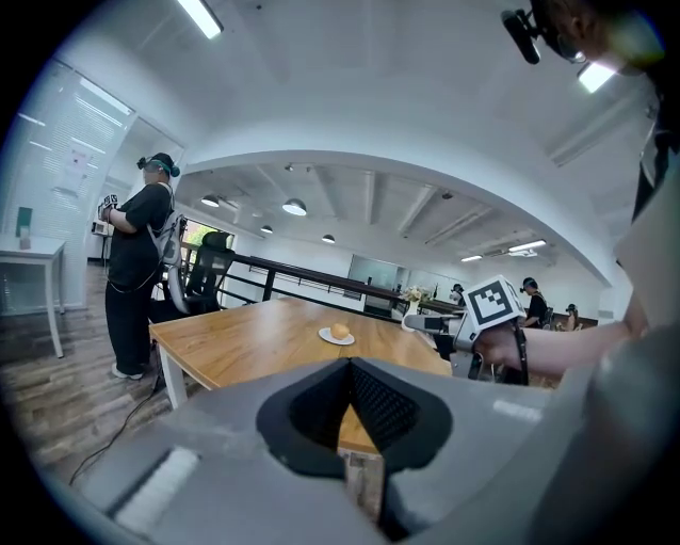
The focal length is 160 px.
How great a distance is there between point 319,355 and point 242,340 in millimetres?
252

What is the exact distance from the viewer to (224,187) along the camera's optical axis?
184.58 inches

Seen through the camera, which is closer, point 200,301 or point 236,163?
point 200,301

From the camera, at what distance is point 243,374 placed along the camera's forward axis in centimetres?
30.3

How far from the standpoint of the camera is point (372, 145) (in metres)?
1.312

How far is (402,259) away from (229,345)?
6915 millimetres

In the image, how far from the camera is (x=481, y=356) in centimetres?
18.4

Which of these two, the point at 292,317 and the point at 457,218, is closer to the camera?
the point at 292,317

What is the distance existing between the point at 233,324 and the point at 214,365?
25.6 cm

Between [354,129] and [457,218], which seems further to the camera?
[457,218]

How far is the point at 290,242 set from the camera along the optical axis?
728.2cm

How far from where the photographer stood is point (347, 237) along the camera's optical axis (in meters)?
6.958

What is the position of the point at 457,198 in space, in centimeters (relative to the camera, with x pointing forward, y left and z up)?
(324.8, -289.2, 183.3)

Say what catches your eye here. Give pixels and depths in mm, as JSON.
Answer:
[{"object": "food", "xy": [340, 333], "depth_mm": 620}]

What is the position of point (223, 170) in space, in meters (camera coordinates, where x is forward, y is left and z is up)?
(3.973, 3.695, 3.251)

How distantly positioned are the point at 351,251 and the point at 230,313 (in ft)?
21.405

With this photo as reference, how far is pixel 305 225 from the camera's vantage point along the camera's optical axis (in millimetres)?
7150

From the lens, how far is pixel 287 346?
0.501m
